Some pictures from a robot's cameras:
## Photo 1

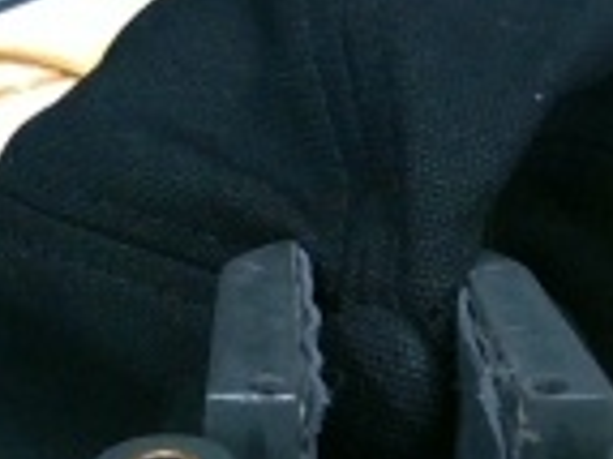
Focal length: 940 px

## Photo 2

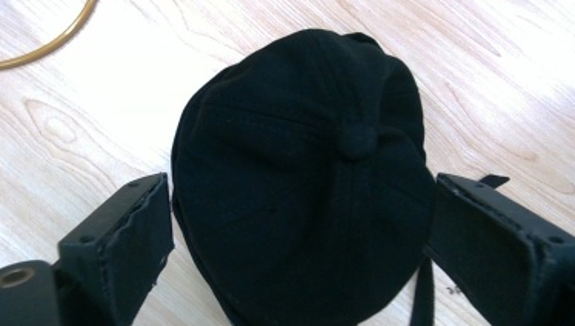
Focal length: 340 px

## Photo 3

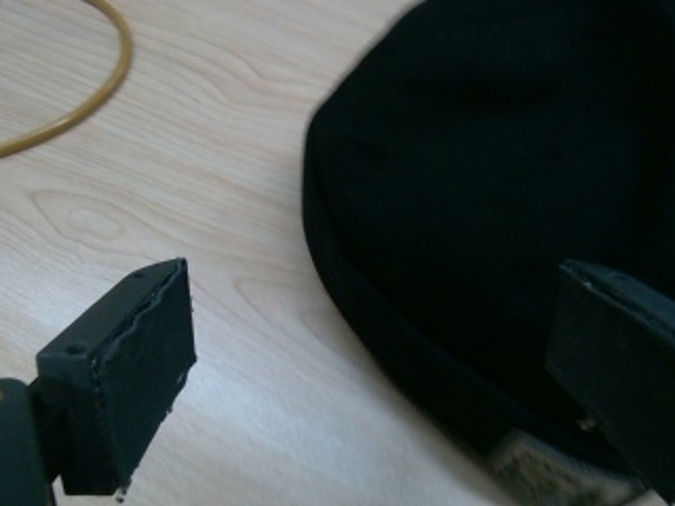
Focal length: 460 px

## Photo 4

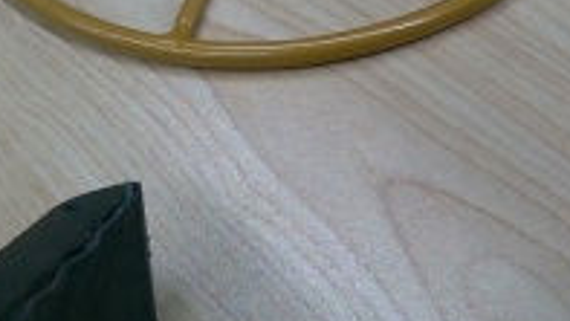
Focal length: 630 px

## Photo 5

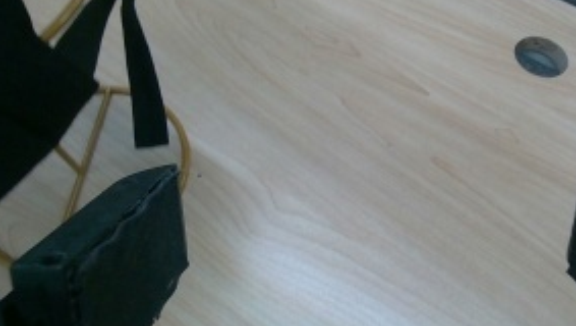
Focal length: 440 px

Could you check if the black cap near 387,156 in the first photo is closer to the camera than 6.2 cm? No
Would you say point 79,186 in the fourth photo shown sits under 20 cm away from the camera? Yes
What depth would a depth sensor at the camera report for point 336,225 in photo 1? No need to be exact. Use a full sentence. Relative to the camera, point 336,225 in photo 1 sits at a depth of 11 cm.
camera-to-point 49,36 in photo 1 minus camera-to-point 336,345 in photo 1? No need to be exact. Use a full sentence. The distance from the camera to point 49,36 in photo 1 exceeds that to point 336,345 in photo 1 by 52 cm.
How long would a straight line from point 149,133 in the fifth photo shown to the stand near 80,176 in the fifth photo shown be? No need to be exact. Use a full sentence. Point 149,133 in the fifth photo shown and the stand near 80,176 in the fifth photo shown are 16 cm apart.
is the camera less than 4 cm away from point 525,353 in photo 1 No
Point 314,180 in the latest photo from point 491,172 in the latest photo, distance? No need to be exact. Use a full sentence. A string stretched from point 314,180 in the latest photo to point 491,172 in the latest photo would measure 14 cm.
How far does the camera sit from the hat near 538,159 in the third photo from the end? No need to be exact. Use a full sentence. The hat near 538,159 in the third photo from the end has a depth from the camera of 12 cm.
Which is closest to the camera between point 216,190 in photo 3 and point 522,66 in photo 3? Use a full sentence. For point 216,190 in photo 3 versus point 522,66 in photo 3, closer to the camera is point 522,66 in photo 3.
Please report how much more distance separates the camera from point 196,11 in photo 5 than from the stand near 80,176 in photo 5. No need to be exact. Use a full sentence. Point 196,11 in photo 5 is farther from the camera than the stand near 80,176 in photo 5 by 8 cm.
